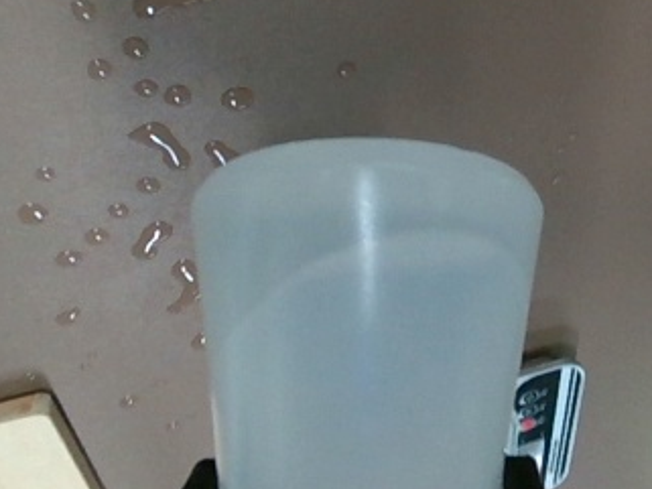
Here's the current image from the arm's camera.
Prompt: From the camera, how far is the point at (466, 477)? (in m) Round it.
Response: 0.14 m

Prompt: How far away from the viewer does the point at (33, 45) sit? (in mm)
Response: 300 mm

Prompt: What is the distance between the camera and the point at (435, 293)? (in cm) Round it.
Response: 13 cm

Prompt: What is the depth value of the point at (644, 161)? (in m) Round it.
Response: 0.41 m

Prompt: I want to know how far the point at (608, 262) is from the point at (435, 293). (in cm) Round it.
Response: 36 cm

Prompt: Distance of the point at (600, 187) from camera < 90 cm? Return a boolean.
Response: True

